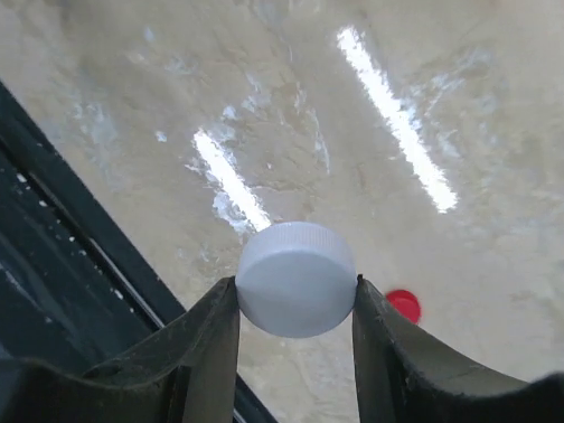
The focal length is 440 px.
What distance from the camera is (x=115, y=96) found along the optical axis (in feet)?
1.063

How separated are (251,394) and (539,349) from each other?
244mm

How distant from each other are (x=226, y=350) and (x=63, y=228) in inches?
11.26

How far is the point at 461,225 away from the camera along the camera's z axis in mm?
325

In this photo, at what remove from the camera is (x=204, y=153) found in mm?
328

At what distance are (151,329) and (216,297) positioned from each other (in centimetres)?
26.6

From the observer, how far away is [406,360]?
0.077 metres

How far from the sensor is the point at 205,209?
0.338m

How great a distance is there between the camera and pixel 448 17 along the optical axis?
29.6 centimetres

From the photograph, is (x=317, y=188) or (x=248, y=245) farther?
(x=317, y=188)

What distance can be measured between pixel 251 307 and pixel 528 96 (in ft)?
0.880

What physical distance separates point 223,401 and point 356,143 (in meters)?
0.245

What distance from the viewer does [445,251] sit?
33.1 cm

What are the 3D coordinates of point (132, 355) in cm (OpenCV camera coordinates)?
(-2.8, 2.7, 8.3)

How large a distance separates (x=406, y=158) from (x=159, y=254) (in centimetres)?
20.2

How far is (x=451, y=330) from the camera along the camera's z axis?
0.345 metres

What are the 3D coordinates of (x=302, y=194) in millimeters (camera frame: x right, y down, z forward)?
(16, -13, 329)

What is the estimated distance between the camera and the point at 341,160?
0.322m

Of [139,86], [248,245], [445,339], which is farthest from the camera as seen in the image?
[445,339]

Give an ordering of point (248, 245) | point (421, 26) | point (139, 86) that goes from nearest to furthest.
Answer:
point (248, 245) → point (421, 26) → point (139, 86)

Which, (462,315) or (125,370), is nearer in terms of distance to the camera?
(125,370)

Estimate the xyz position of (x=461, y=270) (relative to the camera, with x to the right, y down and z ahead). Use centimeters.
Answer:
(13.9, 4.6, 33.3)

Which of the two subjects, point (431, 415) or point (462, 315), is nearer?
point (431, 415)
